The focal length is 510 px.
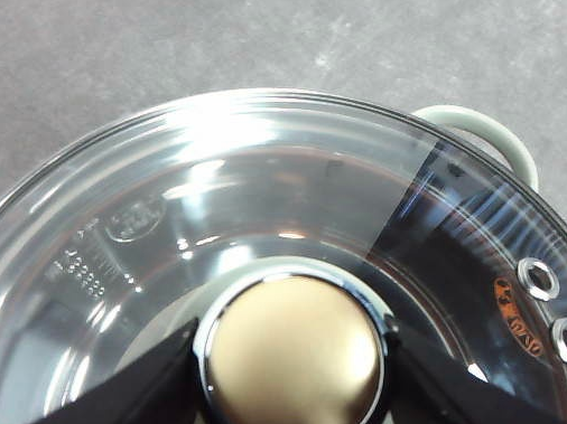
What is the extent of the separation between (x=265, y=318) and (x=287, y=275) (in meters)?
0.01

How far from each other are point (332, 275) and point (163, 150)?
12.2cm

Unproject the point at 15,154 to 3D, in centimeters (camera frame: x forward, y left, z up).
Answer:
(35.6, 18.4, 3.9)

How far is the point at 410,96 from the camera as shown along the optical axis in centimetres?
39.4

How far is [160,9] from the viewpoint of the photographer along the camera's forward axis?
42.3 centimetres

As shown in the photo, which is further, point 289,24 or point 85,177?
point 289,24

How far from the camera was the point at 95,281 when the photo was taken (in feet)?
0.69

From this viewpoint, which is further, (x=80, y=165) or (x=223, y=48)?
(x=223, y=48)

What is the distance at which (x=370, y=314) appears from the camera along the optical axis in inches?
4.32

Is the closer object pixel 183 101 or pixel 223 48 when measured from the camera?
pixel 183 101

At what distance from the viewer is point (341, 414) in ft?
0.33

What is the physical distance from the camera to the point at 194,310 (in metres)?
0.13

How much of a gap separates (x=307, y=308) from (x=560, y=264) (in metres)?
0.13

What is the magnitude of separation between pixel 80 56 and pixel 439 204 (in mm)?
309

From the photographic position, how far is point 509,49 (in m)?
0.42

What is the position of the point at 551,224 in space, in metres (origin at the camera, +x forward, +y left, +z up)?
(0.196, -0.104, -0.005)

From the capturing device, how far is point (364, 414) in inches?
4.01
